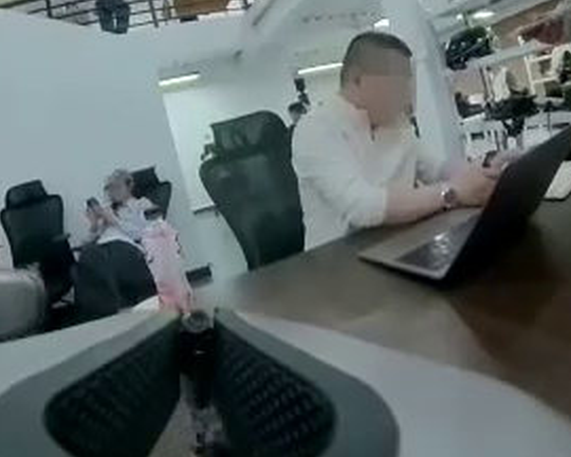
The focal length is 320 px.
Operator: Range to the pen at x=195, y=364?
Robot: 10.6 centimeters
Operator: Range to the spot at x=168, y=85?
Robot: 422.5 centimeters
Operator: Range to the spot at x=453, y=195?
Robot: 77.3 centimeters
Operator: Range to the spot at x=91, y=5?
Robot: 305.4 centimeters
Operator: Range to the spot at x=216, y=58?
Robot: 432.9 centimeters
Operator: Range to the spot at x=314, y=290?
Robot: 59.5 centimeters
